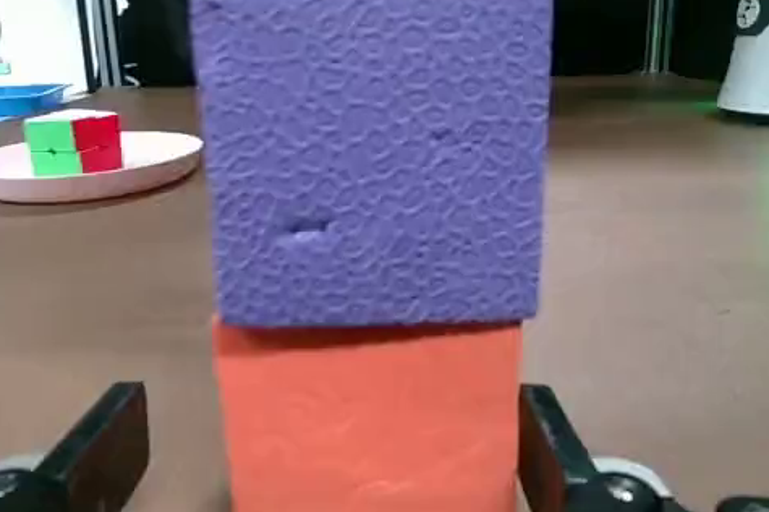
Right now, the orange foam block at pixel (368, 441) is 3.2 cm from the gripper tips.
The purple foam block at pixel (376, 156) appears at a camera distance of 10.9 cm.
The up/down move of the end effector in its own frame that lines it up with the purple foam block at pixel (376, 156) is 6.2 cm up.
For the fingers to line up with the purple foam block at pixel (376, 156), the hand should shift 1.0 cm to the right.
